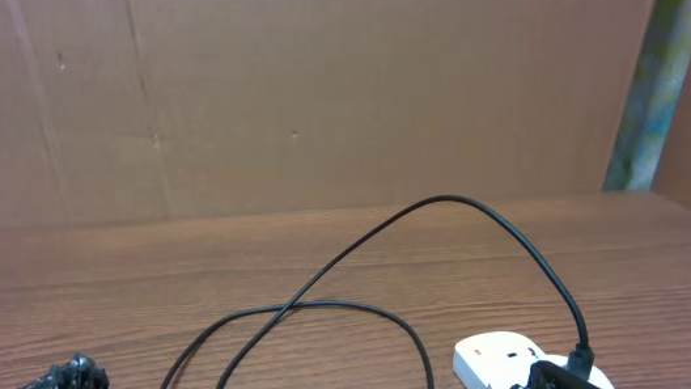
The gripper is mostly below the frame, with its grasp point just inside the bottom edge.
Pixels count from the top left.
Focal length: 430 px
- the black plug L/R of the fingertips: right
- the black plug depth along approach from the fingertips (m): 0.118
